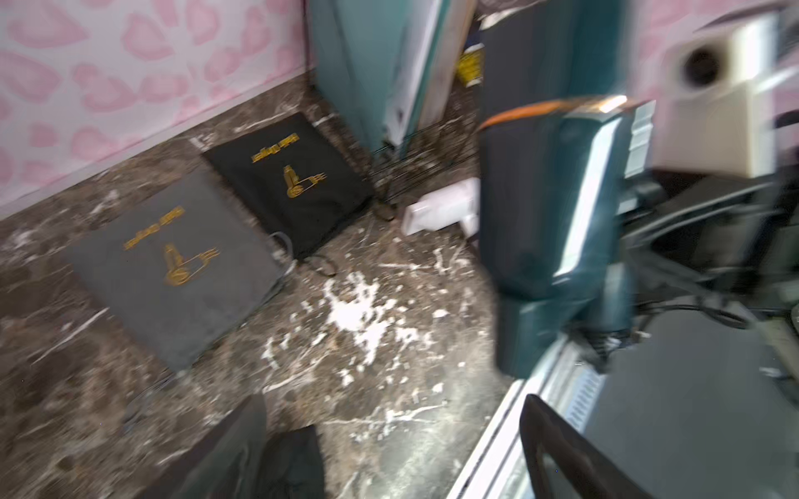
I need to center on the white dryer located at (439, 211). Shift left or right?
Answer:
Should be right.
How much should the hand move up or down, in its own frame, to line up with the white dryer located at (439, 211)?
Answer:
Go 7.6cm down.
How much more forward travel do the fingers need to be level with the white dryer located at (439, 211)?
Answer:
Looks like 39.8cm.
